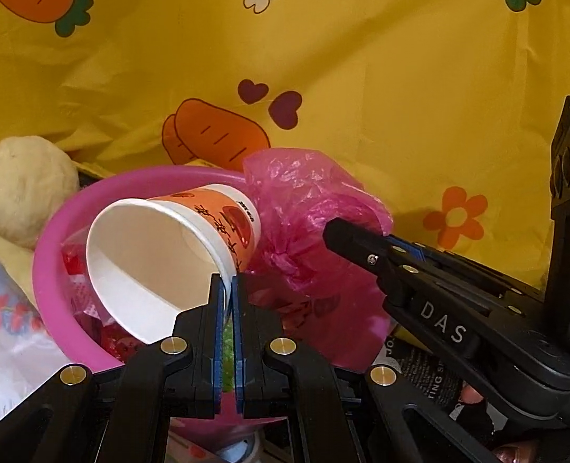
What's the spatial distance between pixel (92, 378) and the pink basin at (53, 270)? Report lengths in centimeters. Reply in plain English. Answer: Measured point to point, pixel (92, 378) and the pink basin at (53, 270) are 11.8 centimeters apart.
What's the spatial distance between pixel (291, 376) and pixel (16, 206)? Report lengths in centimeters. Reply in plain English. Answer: Measured point to point, pixel (291, 376) and pixel (16, 206) are 32.8 centimeters apart.
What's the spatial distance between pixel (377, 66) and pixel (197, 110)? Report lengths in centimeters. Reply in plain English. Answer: Measured point to point, pixel (377, 66) and pixel (197, 110) are 22.7 centimeters apart.
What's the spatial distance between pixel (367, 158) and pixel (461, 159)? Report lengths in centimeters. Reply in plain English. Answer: Measured point to point, pixel (367, 158) and pixel (461, 159) are 11.8 centimeters apart.
